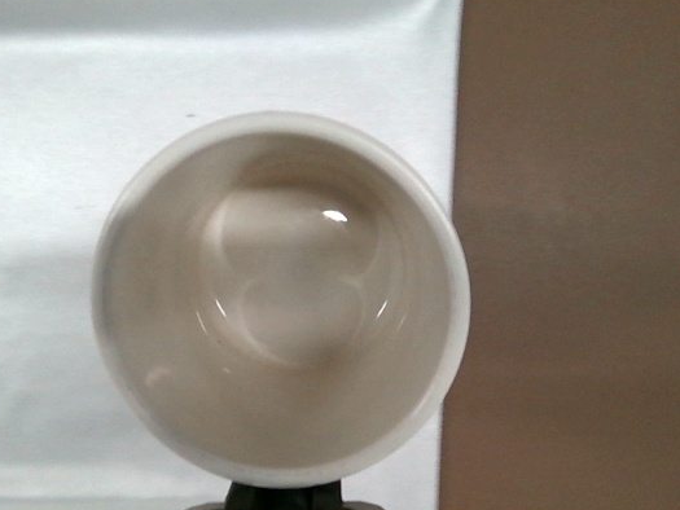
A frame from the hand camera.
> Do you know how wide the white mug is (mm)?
118 mm
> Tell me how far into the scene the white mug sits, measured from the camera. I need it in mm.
202 mm
